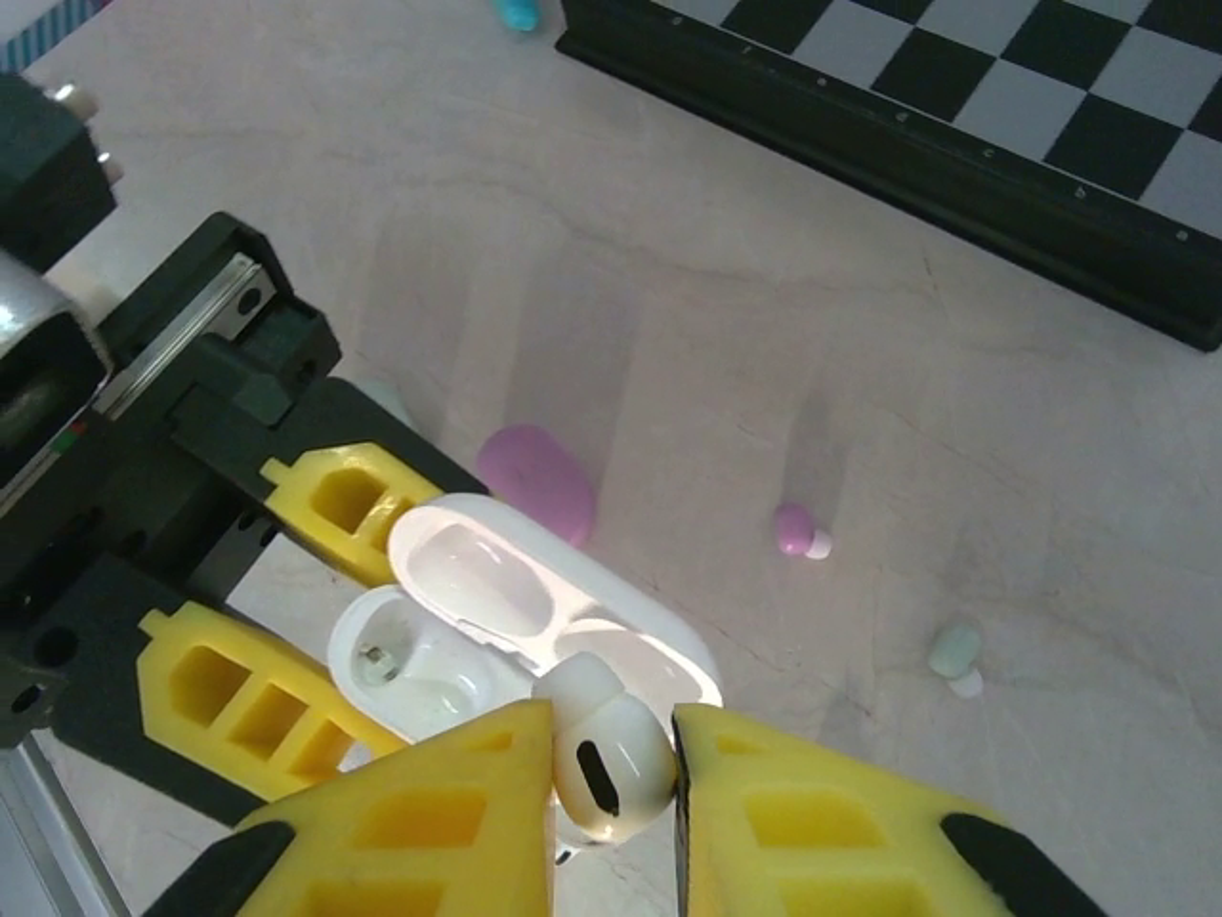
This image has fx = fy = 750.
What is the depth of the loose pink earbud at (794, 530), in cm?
29.8
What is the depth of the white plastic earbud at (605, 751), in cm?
8.9
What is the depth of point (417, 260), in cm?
39.1
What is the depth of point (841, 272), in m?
0.350
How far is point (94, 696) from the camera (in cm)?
11.2
